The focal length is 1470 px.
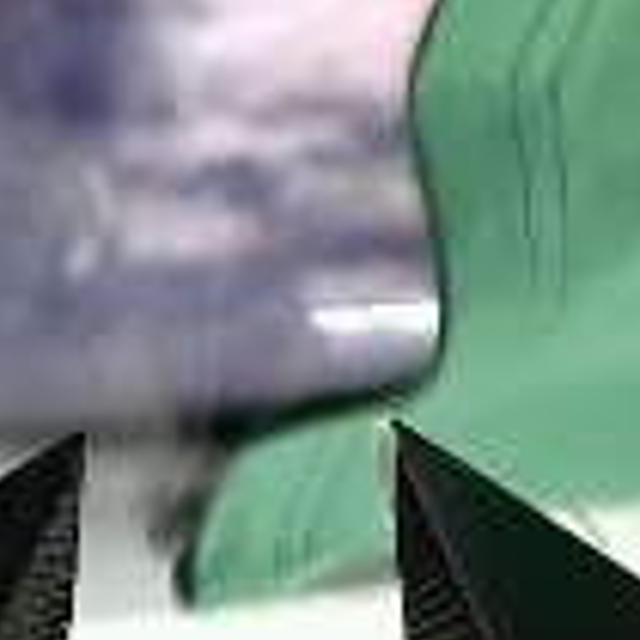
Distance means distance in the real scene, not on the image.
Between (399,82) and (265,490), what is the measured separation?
0.327 feet

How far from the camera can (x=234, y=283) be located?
23.1cm

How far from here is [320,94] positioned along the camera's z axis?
0.685ft

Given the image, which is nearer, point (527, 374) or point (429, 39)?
point (429, 39)

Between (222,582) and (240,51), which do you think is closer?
(240,51)

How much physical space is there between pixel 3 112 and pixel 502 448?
6.59 inches

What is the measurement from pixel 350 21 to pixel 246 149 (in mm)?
24

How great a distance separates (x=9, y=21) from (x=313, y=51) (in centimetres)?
4.7

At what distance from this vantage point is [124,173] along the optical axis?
20.1 cm

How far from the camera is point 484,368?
0.952 ft

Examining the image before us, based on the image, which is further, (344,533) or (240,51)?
(344,533)

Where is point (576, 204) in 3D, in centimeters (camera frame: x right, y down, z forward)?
(4.5, -2.1, 26.2)

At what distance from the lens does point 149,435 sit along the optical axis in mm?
251

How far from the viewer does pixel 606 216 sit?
0.884ft

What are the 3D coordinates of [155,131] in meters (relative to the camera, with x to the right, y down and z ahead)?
(-0.022, -0.026, 0.198)

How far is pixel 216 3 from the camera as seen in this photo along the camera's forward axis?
0.19 metres

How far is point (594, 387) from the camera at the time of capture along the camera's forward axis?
31.7cm

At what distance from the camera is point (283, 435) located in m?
0.27

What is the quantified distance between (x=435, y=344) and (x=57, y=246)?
0.303 ft

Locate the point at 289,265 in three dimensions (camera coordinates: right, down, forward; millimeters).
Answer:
(-5, -9, 235)

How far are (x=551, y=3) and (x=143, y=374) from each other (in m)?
0.09
